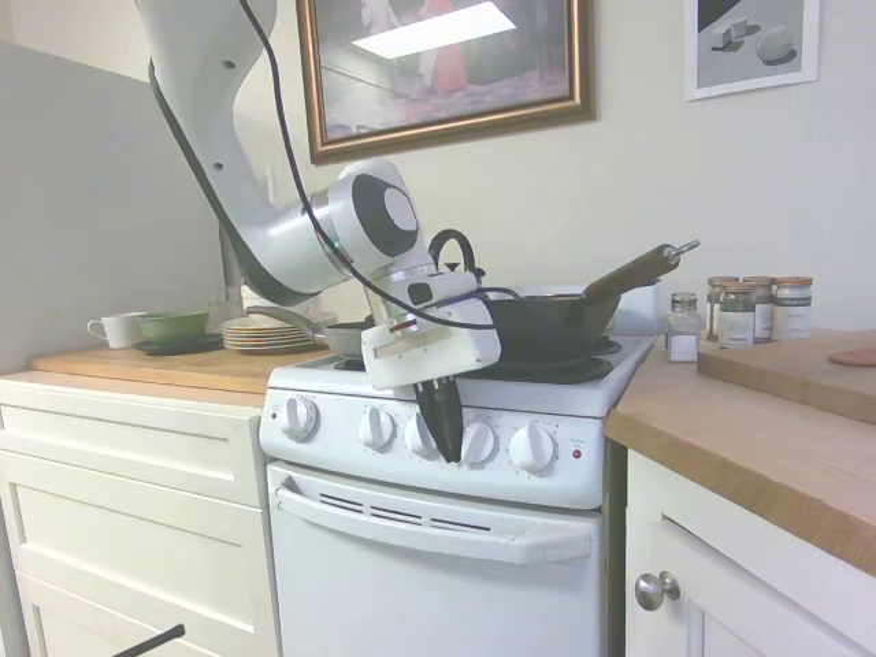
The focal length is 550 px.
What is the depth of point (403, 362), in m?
0.633
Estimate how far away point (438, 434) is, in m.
0.628
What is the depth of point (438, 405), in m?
0.617
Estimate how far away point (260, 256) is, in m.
0.529
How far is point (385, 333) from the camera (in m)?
0.644
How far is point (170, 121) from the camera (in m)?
0.476
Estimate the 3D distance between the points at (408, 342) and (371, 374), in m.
0.087
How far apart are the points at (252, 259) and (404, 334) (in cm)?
18.5
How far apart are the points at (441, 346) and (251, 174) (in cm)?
25.9
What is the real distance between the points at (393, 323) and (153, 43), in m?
0.335
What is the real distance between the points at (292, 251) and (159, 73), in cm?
17.8
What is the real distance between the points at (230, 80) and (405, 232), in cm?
19.7
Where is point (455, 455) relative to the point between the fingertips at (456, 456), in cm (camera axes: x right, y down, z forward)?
-0.2, -0.5, -1.4
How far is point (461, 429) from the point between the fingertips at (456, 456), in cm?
3.3
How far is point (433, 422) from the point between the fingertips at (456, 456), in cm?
4.8
